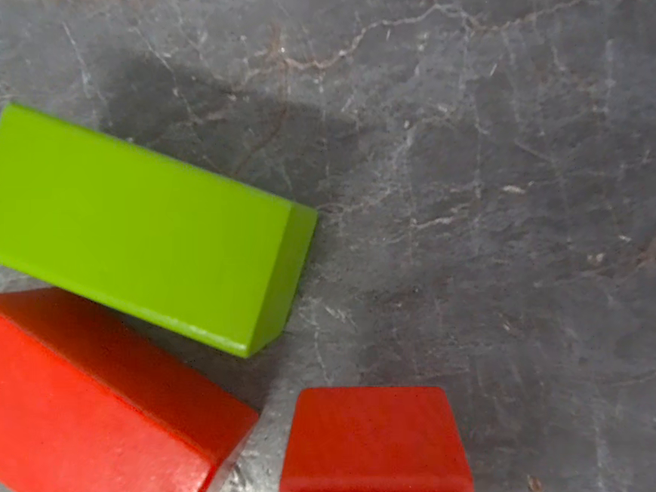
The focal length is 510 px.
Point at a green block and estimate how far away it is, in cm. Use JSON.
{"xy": [158, 238], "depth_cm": 10.0}
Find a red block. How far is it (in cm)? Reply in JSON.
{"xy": [107, 432], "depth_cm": 10.2}
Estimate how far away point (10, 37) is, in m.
0.130
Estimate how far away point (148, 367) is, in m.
0.118
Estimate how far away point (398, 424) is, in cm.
9.0
